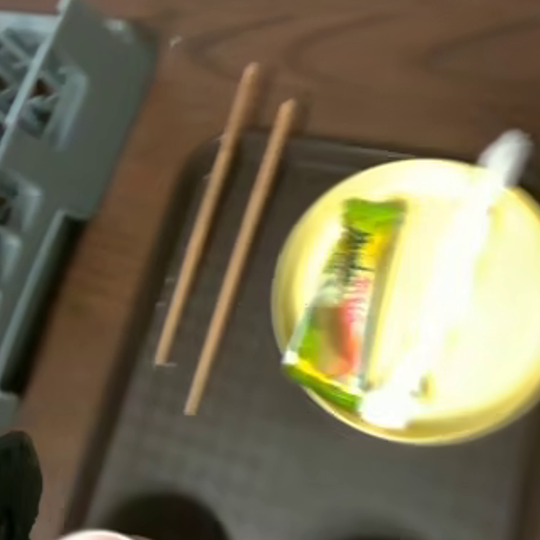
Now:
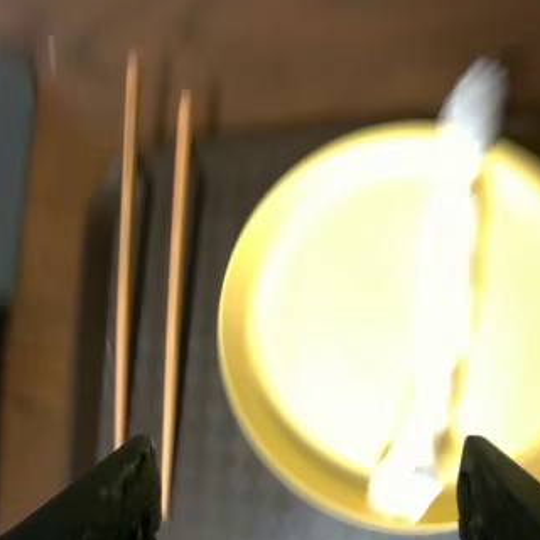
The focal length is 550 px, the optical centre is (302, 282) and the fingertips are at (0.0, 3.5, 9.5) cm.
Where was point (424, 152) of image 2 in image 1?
[460, 181]
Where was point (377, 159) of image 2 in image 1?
[427, 177]
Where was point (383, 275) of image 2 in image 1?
[410, 260]
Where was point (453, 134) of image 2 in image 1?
[483, 174]
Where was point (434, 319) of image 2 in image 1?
[440, 296]
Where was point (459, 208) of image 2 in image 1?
[478, 224]
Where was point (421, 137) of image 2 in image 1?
[460, 170]
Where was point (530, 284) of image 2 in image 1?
[516, 286]
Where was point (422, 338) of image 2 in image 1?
[428, 307]
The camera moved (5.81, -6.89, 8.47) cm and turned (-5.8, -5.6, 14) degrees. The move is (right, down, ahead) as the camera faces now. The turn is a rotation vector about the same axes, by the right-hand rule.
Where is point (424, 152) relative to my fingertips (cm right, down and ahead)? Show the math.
Same point in image 1: (460, 181)
Lens distortion: small
Corrected for the turn = (460, 181) rotated by (5.8, 5.6, -14) degrees = (487, 74)
Disparity in y = 74 − 152 = -78 px
Pixels from centre = 74 − 282 = -208 px
Depth = (focal length × move down − pixels from centre × move ahead) ÷ disparity = (550 × (-6.89) − (-208) × 8.47) ÷ (-78) = (-3789.5 − (-1761.76)) ÷ (-78) = -2027.74 ÷ (-78) = 26.0 cm
Right of the camera = (x − centre x) × depth ÷ focal length = (424 − 302) × 26.0 ÷ 550 = 5.8 cm
Down from the camera = (y − centre y) × depth ÷ focal length = (152 − 282) × 26.0 ÷ 550 = -6.1 cm
Offset = (right, down, depth) − fingertips = (5.8, -6.1, 26.0) − (0.0, 3.5, 9.5) = (5.8, -9.6, 16.5) cm
Between the fingers? no
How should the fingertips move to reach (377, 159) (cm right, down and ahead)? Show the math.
Same point in image 1: (427, 177)
Lens distortion: small
Corrected for the turn = (427, 177) rotated by (5.8, 5.6, -14) degrees = (451, 79)
Disparity in y = 79 − 159 = -80 px
Pixels from centre = 79 − 282 = -203 px
Depth = (focal length × move down − pixels from centre × move ahead) ÷ disparity = (550 × (-6.89) − (-203) × 8.47) ÷ (-80) = (-3789.5 − (-1719.41)) ÷ (-80) = -2070.09 ÷ (-80) = 25.9 cm
Right of the camera = (x − centre x) × depth ÷ focal length = (377 − 302) × 25.9 ÷ 550 = 3.5 cm
Down from the camera = (y − centre y) × depth ÷ focal length = (159 − 282) × 25.9 ÷ 550 = -5.8 cm
Offset = (right, down, depth) − fingertips = (3.5, -5.8, 25.9) − (0.0, 3.5, 9.5) = (3.5, -9.3, 16.4) cm
Between the fingers? no
